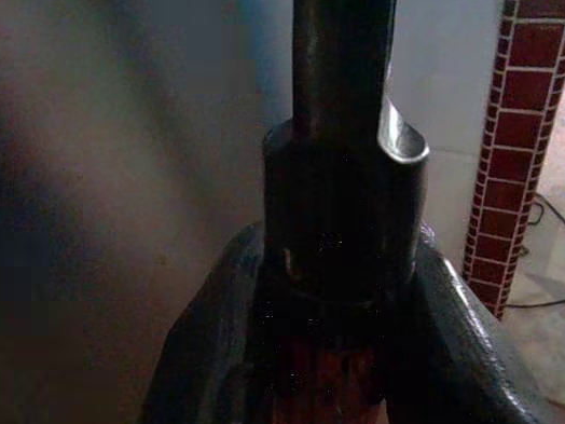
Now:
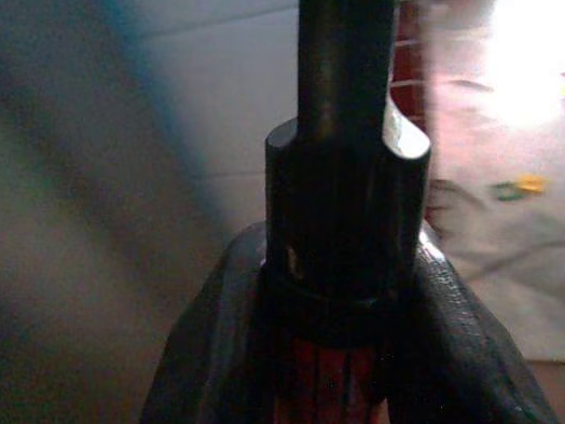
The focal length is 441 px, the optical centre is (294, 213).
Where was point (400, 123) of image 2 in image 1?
on the gripper
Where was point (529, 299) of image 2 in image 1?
out of view
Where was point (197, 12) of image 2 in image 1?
out of view
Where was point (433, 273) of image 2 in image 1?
on the gripper
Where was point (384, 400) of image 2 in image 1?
on the gripper
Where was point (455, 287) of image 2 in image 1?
on the gripper
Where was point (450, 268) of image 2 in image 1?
on the gripper
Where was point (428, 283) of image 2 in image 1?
on the gripper
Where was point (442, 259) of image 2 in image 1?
on the gripper
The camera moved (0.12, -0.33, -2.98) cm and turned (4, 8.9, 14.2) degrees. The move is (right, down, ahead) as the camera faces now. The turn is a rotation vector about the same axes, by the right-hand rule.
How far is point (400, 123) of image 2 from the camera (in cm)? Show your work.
In image 1: it moves with the camera, so can't triangulate
Estimated depth ≈ 6.2 cm
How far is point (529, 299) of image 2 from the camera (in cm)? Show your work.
In image 1: out of view, so can't triangulate
Estimated depth ≈ 92.6 cm
